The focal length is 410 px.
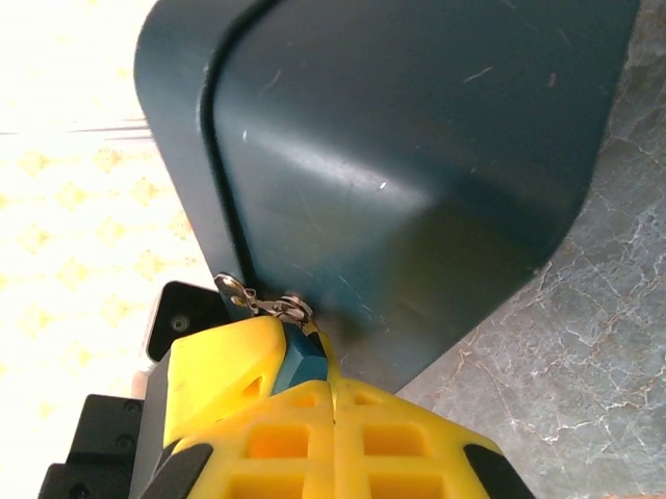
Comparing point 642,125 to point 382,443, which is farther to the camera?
point 642,125

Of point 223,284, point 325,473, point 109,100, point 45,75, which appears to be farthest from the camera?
point 109,100

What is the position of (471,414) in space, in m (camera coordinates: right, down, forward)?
(0.087, 0.109, 0.263)

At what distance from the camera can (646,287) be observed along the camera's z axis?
0.141 m

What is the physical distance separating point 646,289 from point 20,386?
810 millimetres

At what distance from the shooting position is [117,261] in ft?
2.350

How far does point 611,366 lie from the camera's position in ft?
0.522

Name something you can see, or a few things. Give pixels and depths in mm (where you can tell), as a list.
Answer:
- silvery hasp [260,304]: 126 mm
- box [395,155]
- small teal padlock [305,359]: 106 mm

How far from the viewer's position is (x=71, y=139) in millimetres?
741

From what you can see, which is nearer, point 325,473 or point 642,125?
point 325,473

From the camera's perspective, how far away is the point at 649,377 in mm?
144

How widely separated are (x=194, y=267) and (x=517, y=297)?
0.644m

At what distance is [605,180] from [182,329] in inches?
7.38

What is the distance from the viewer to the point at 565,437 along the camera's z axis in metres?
0.186

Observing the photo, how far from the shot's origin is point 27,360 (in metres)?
0.647

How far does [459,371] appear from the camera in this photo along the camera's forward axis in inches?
10.72

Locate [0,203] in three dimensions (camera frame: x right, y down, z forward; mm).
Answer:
(-582, -74, 697)

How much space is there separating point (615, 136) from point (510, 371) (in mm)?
131
